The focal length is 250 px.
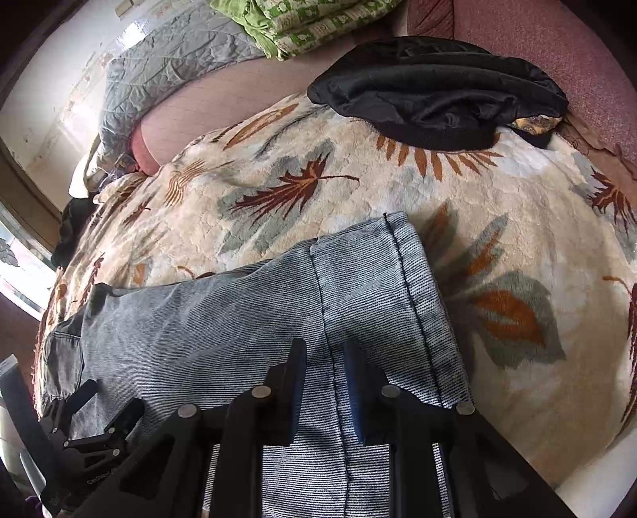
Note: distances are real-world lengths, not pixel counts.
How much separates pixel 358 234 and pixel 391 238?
22 millimetres

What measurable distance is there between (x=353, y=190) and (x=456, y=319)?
138mm

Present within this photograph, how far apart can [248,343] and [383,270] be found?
88 mm

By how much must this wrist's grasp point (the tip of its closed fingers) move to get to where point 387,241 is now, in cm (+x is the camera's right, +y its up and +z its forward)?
(3.5, 5.9, 0.3)

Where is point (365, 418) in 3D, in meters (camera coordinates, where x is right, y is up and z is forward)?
(0.014, -0.045, 0.070)

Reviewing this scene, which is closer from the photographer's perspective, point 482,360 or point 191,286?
point 482,360

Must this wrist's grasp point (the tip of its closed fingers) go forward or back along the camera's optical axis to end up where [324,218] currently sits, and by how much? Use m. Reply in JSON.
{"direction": "forward", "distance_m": 0.061}

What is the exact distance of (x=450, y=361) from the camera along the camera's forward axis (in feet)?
0.315

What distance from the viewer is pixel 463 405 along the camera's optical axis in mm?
66

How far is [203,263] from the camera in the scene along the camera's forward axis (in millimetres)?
221

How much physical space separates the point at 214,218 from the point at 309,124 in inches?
7.57

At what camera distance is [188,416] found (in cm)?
6.1

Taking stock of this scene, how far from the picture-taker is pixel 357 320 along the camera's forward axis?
12.5cm

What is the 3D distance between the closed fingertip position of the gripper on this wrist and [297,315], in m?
0.027

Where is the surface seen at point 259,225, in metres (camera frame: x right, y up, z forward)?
(-0.058, 0.051, 0.215)

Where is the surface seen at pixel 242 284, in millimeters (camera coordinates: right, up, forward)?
(-55, -2, 162)

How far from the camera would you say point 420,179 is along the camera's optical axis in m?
0.184

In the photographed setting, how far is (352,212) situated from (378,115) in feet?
0.483

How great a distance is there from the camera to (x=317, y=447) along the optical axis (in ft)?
0.323

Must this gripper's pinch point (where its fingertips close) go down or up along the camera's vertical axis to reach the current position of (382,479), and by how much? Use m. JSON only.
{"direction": "down", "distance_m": 0.052}

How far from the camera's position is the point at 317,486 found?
87 millimetres

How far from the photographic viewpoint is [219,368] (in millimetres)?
132

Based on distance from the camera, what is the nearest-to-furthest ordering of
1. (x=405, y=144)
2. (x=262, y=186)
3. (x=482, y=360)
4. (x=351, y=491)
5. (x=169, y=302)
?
(x=351, y=491) → (x=482, y=360) → (x=169, y=302) → (x=405, y=144) → (x=262, y=186)

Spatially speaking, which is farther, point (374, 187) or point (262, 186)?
point (262, 186)

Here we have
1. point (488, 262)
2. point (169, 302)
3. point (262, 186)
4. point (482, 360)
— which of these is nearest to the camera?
point (482, 360)

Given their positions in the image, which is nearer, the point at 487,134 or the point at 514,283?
the point at 514,283

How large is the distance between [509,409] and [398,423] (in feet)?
0.261
